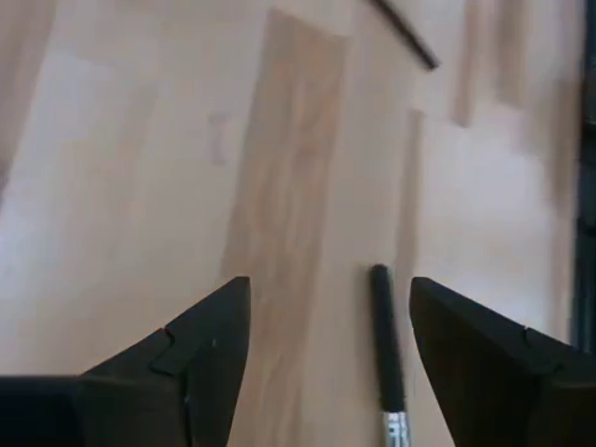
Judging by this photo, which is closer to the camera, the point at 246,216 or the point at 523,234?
the point at 246,216

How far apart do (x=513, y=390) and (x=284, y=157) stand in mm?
150

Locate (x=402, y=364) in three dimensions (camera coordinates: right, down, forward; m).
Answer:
(0.055, 0.074, 0.210)

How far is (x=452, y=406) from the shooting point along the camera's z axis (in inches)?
3.32

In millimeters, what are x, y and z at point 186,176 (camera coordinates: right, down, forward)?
(-49, -21, 177)

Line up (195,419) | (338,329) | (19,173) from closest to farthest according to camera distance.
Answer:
(195,419), (19,173), (338,329)

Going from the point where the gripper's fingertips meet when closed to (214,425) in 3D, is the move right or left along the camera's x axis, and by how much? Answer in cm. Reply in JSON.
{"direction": "left", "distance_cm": 2.6}

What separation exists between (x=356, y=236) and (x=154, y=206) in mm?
99

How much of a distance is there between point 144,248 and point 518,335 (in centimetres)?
14.2

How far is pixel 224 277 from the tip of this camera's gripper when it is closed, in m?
0.082

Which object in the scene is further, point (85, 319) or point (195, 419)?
point (85, 319)

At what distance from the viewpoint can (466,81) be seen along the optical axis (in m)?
0.247

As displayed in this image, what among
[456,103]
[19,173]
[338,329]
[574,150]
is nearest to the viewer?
[19,173]

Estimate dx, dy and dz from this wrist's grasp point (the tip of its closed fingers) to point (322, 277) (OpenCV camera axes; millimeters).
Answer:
(2, 6, 88)

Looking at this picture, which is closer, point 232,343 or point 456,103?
point 232,343

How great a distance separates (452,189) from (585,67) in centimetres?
16.4

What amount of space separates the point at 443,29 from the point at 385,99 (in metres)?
0.067

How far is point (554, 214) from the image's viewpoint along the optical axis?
26.6cm

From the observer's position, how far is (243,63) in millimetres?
193

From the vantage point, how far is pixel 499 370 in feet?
0.223

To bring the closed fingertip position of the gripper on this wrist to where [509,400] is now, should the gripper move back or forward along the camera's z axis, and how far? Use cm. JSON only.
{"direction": "back", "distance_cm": 4.4}

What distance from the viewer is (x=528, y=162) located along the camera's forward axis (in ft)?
0.857

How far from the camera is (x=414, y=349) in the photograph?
0.704 feet

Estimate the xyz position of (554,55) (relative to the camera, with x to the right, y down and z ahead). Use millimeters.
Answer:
(180, -118, 281)

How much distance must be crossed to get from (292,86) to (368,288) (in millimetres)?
109

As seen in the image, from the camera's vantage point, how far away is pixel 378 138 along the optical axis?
0.218 metres

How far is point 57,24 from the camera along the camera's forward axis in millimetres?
163
